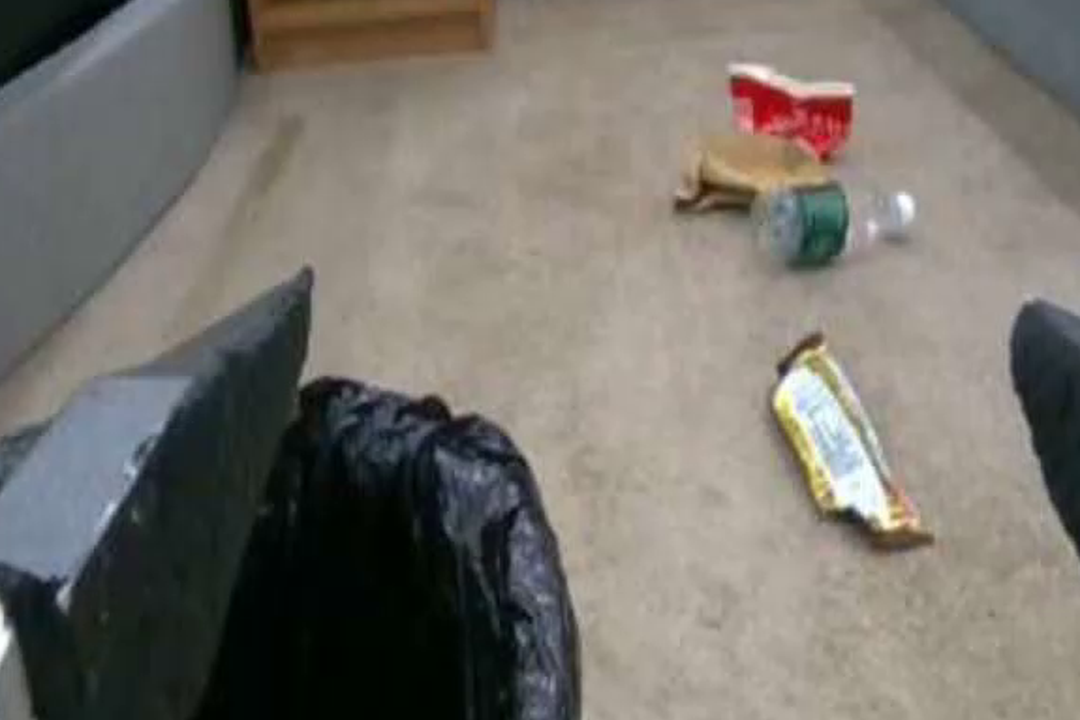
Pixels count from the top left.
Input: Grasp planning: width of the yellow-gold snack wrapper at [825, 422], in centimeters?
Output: 6.5
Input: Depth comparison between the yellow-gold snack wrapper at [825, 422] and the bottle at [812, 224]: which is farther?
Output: bottle
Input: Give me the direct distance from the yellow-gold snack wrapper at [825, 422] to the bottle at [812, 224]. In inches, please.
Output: 9.8
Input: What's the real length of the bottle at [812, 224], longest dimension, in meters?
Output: 0.174
